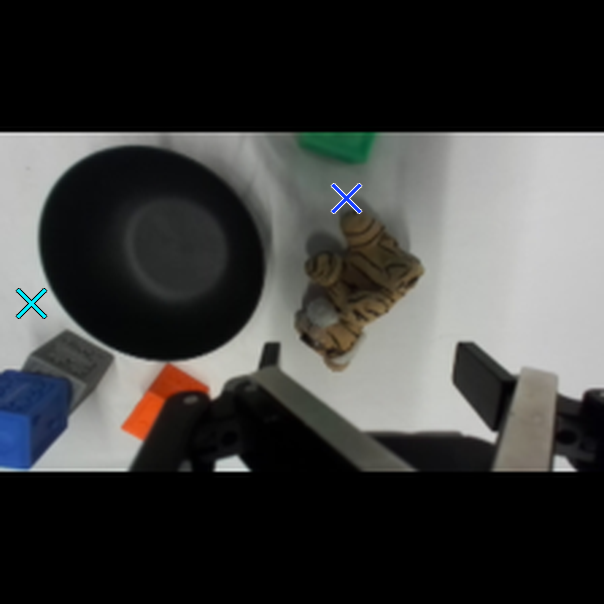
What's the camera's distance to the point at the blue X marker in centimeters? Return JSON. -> {"result_cm": 29.9}
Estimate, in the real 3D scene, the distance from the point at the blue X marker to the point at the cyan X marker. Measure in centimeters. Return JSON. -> {"result_cm": 33.0}
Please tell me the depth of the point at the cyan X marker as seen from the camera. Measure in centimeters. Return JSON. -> {"result_cm": 32.9}
